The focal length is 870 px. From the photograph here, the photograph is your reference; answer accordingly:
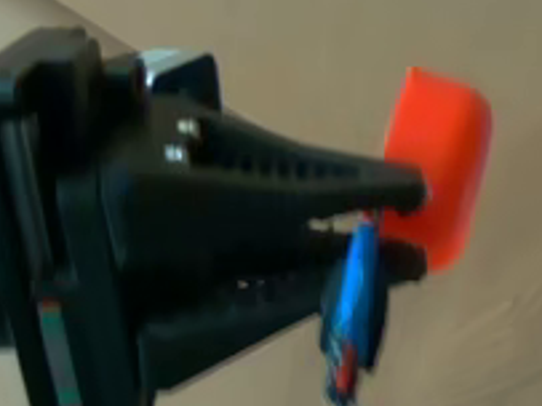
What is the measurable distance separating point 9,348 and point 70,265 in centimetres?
3.5

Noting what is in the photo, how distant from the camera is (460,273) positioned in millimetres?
757

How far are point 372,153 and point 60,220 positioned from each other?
2.650 ft

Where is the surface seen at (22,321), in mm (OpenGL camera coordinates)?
(-56, -27, -205)

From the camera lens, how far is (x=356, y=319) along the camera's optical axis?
18.3 centimetres

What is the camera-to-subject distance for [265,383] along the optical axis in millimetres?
1048

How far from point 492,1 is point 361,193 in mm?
578

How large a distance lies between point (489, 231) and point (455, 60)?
178mm

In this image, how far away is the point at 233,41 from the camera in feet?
3.064

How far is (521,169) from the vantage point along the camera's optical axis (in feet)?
2.448

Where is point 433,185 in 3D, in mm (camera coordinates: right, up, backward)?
(46, 5, -240)

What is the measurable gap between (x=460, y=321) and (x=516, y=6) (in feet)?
0.900

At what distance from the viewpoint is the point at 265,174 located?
0.231 m

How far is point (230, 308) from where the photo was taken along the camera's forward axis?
0.701 ft

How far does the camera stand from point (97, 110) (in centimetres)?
22.3

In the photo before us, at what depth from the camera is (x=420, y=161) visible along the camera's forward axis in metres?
0.243

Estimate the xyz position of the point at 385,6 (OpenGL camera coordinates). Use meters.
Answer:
(0.108, 0.180, -0.799)
